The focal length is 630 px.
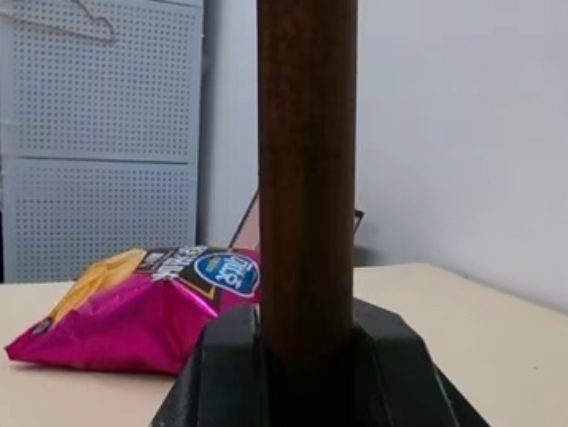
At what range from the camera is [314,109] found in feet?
0.237

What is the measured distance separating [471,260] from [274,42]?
0.801 metres

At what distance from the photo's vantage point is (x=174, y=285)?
43.2cm

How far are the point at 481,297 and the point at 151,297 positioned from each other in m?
0.434

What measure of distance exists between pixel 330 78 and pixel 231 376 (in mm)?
36

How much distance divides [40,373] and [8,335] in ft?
0.308

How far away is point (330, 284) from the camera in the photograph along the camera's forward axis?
76 mm

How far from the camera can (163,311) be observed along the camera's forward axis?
17.22 inches

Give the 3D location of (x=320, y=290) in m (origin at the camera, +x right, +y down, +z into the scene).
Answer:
(0.004, 0.010, 0.076)

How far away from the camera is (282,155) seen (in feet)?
0.242

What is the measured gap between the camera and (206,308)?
0.414 meters

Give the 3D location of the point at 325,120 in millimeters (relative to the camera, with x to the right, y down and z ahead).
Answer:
(5, -10, 73)

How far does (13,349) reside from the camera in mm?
445

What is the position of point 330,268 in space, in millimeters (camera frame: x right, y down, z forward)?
(6, 7, 76)

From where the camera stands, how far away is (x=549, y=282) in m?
0.736

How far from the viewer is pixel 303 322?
77 mm
